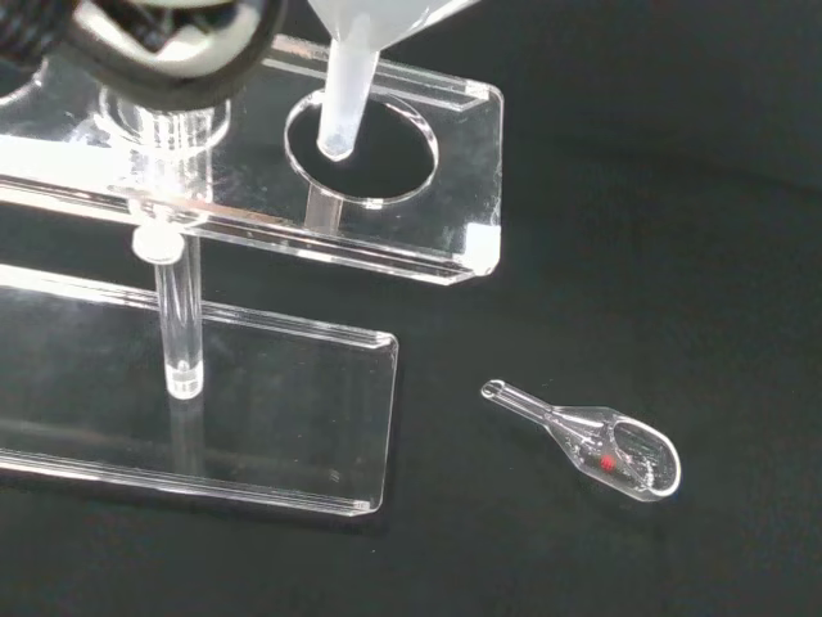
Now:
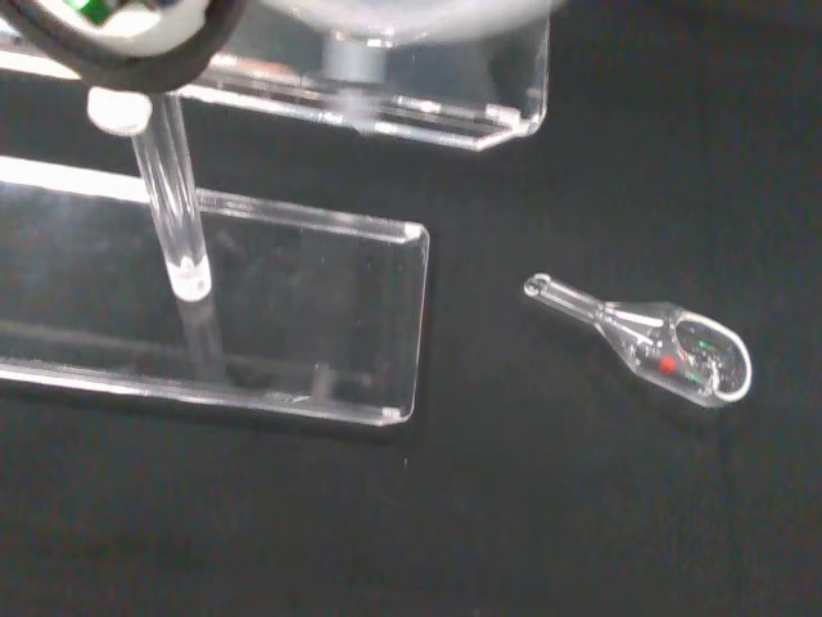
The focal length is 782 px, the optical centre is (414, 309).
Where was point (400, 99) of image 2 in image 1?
[383, 247]
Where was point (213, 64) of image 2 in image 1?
[242, 219]
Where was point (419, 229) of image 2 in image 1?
[389, 337]
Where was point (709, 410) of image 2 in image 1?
[645, 504]
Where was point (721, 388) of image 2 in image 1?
[654, 485]
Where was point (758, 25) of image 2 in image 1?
[683, 165]
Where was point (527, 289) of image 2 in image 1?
[484, 393]
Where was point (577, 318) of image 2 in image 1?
[528, 418]
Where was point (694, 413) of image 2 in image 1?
[631, 507]
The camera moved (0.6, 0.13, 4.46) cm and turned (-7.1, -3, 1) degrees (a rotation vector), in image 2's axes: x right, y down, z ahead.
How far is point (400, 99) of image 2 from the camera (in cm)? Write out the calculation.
Same point in image 1: (383, 247)
Lens distortion: small
Without the rotation = (383, 247) rotated by (7.1, 3, -1) degrees = (422, 148)
Shift in y = 148 − 99 = 49 px
Pixels from centre = 148 − 309 = -161 px
Depth = (focal length × move down − pixels from centre × move ahead) ÷ shift = (782 × 0.13 − (-161) × 4.46) ÷ 49 = (101.66 − (-718.06)) ÷ 49 = 819.72 ÷ 49 = 16.7 cm
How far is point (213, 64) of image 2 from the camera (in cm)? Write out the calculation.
Same point in image 1: (242, 219)
Lens distortion: small
Without the rotation = (242, 219) rotated by (7.1, 3, -1) degrees = (279, 123)
Shift in x = 279 − 213 = 66 px
Pixels from centre = 279 − 414 = -135 px
Depth = (focal length × move right − pixels from centre × move ahead) ÷ shift = (782 × 0.6 − (-135) × 4.46) ÷ 66 = (469.2 − (-602.1)) ÷ 66 = 1071.3 ÷ 66 = 16.2 cm
